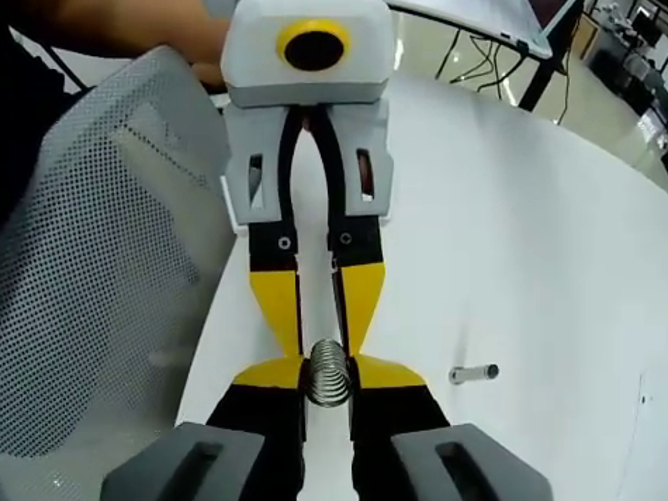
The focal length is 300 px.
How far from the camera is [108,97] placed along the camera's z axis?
144mm

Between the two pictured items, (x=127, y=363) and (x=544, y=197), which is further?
(x=544, y=197)

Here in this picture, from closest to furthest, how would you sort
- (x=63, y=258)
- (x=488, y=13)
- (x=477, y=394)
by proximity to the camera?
(x=63, y=258) < (x=477, y=394) < (x=488, y=13)

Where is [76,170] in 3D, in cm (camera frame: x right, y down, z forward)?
(-17.4, -5.1, 14.1)

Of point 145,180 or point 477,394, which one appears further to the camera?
point 477,394

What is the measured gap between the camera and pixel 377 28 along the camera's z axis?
0.280 ft

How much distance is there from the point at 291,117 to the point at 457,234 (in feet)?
0.725

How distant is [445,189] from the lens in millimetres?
317

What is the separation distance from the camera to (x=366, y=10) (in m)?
0.078

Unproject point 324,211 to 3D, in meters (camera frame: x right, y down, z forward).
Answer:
(-0.010, -0.038, 0.292)

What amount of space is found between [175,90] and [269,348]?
0.226 meters

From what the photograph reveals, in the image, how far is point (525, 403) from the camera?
8.60 inches

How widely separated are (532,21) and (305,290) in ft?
1.648

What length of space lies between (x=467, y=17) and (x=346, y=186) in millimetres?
334

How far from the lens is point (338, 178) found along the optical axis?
0.470ft

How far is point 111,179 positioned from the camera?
17.0 cm

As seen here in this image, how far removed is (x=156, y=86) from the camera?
175 mm

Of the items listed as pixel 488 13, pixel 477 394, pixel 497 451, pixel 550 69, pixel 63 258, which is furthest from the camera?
pixel 550 69

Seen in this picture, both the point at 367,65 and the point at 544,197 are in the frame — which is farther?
the point at 544,197

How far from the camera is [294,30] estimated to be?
3.19 inches

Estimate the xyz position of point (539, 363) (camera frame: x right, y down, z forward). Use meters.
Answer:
(0.210, 0.119, 0.236)

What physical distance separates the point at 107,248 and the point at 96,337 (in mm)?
71

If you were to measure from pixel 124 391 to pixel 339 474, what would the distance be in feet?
0.637
